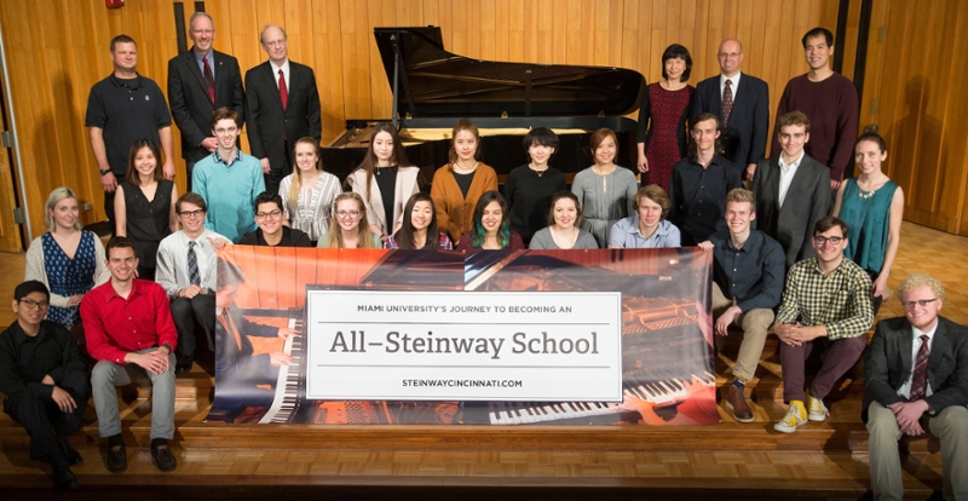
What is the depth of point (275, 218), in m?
4.270
